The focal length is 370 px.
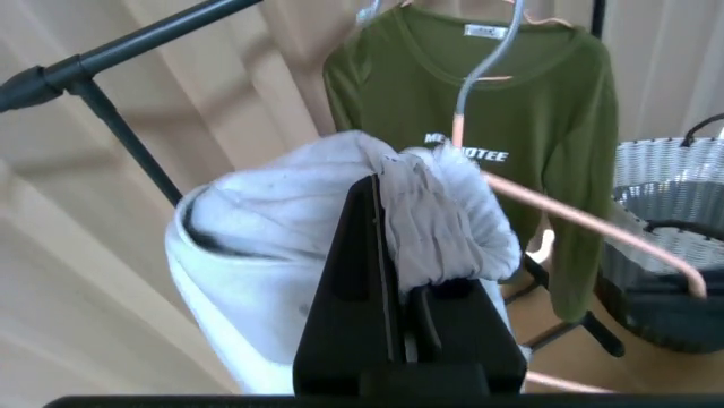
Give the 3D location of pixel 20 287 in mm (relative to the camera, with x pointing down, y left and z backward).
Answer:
(158, 654, -702)

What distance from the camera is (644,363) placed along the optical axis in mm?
1026

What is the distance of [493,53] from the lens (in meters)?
0.509

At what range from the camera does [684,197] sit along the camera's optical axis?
1.030 meters

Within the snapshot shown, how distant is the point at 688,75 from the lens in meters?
1.058

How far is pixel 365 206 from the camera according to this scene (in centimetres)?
10.8

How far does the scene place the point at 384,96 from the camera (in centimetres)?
64.4

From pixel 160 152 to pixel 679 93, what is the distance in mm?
1388

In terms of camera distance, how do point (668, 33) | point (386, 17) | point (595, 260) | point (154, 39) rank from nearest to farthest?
point (154, 39) → point (386, 17) → point (595, 260) → point (668, 33)

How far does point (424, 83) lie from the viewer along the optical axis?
0.591 metres

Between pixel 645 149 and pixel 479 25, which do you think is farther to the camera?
pixel 645 149

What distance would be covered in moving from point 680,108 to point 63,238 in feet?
5.361

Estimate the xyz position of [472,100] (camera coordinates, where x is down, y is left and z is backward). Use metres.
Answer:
(-0.161, -0.171, -0.571)

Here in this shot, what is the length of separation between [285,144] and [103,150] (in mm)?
315

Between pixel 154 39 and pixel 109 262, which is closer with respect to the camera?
pixel 154 39

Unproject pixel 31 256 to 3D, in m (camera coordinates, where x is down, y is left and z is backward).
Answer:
(0.097, 0.618, -0.684)

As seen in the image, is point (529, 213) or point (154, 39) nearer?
point (154, 39)

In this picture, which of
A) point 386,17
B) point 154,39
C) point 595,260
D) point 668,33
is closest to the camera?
point 154,39

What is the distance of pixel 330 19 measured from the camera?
62.7cm

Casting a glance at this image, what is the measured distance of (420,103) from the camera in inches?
24.57

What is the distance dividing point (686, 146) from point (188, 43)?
119.4 cm

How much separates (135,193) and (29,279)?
0.863 feet

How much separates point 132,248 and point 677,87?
4.847 feet
